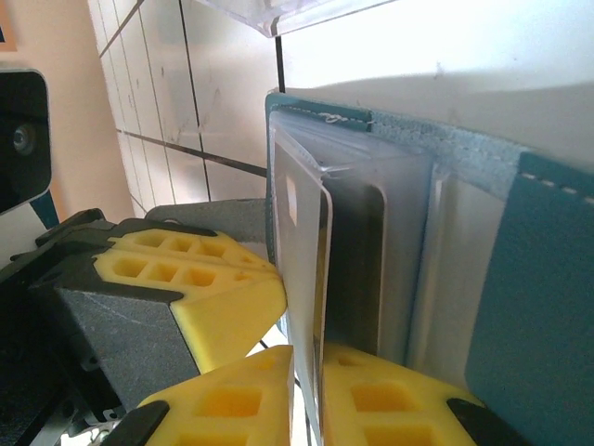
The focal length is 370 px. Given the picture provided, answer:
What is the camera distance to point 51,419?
122 mm

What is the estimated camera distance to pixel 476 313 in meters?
0.07

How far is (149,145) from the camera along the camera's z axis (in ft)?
1.15

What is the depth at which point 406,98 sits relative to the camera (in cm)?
8.2

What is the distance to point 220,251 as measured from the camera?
14.2cm

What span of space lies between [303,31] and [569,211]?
86 mm

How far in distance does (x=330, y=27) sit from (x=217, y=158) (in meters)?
0.11

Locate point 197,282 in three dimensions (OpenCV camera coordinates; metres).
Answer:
(-0.034, 0.019, 0.125)

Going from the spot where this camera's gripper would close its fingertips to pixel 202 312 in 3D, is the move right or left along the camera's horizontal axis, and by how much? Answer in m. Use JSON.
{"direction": "left", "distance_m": 0.030}

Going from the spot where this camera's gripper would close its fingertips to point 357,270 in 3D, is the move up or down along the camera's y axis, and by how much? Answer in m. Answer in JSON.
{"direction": "up", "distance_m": 0.025}

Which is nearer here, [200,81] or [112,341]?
[112,341]

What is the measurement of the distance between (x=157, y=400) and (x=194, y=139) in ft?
0.60

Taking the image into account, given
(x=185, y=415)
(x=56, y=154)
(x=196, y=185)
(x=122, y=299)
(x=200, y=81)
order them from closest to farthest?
(x=185, y=415), (x=122, y=299), (x=200, y=81), (x=196, y=185), (x=56, y=154)

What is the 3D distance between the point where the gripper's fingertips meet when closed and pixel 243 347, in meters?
0.04

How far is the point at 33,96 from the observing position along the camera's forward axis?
119 millimetres

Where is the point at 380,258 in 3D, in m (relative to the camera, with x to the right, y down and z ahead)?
(0.018, 0.007, 0.079)

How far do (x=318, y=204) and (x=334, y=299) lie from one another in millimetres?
24

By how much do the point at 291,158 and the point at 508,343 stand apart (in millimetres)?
61

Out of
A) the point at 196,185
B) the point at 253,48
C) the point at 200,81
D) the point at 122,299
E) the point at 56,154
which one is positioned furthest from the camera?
the point at 56,154

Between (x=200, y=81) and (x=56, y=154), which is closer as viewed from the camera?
(x=200, y=81)

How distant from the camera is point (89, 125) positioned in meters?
0.58

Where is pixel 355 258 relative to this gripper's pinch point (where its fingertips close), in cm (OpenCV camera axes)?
(1.0, -2.8, -1.4)

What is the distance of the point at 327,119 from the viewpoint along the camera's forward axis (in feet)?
0.34

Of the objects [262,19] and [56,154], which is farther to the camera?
[56,154]

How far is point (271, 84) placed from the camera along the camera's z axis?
130 mm

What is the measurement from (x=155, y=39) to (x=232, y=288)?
208mm

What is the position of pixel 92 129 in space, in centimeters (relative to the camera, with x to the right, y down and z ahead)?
(-32.9, -15.6, 58.5)
